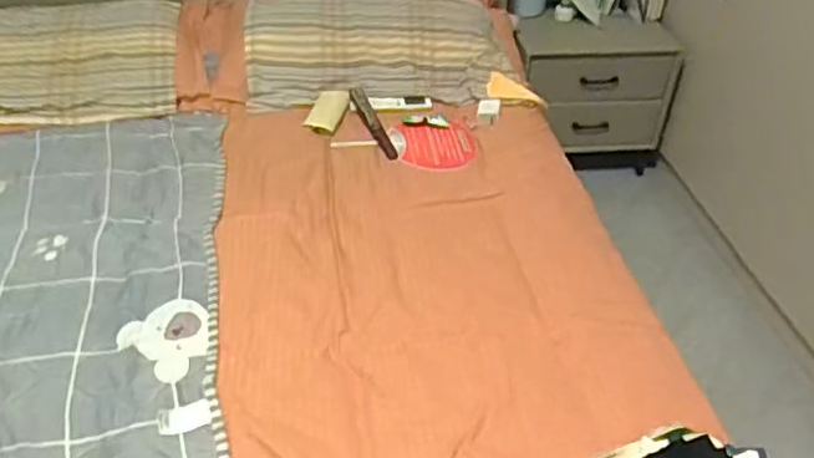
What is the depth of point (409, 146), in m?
1.62
